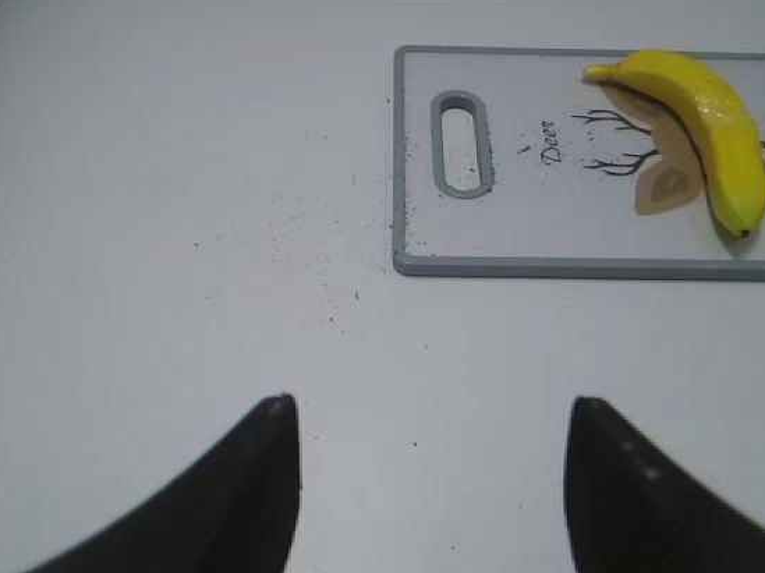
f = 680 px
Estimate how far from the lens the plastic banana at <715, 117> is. 45.5 centimetres.
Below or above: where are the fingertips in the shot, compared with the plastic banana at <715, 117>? Below.
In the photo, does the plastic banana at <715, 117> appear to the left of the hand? Nope.
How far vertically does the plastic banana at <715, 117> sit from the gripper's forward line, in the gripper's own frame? Up: 0.5 centimetres.
